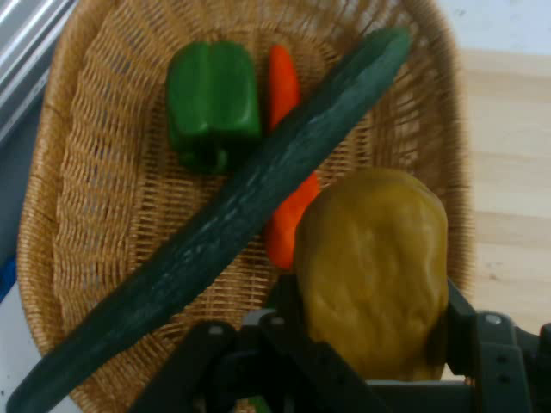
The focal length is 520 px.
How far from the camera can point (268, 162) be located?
0.306 meters

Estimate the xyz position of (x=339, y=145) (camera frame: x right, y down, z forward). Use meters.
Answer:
(0.048, -0.045, 0.392)

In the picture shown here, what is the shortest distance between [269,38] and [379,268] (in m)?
0.308

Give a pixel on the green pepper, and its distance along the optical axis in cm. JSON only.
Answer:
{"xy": [213, 99], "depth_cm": 34.4}

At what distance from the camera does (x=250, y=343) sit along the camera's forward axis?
13.1 cm

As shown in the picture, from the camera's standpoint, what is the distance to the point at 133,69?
39.6 cm

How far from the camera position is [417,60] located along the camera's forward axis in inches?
14.69

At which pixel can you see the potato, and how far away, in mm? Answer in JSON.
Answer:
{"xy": [373, 270], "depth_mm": 148}

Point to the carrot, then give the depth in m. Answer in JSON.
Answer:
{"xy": [285, 95], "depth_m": 0.374}

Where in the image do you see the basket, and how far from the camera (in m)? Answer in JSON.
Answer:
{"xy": [77, 215], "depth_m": 0.355}

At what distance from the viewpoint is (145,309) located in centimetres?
27.5

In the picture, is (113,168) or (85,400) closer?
(85,400)

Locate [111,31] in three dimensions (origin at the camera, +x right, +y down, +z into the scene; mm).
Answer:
(-119, -127, 381)

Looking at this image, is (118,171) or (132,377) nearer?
(132,377)

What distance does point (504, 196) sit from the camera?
0.385m

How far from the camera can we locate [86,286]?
13.55 inches

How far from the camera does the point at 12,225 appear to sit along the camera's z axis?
37.1 cm

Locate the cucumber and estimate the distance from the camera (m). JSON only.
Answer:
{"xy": [233, 215], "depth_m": 0.298}

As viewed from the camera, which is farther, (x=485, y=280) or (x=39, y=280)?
(x=485, y=280)

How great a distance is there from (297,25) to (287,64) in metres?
0.045

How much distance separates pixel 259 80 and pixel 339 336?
11.28 inches

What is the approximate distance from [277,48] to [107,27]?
125 mm
